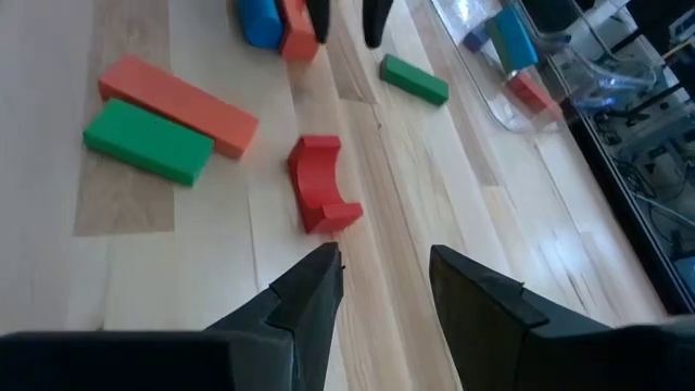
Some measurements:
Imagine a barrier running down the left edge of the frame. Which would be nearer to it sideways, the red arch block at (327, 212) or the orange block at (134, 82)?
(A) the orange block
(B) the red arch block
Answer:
A
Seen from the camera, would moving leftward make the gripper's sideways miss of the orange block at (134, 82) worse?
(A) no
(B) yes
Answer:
A
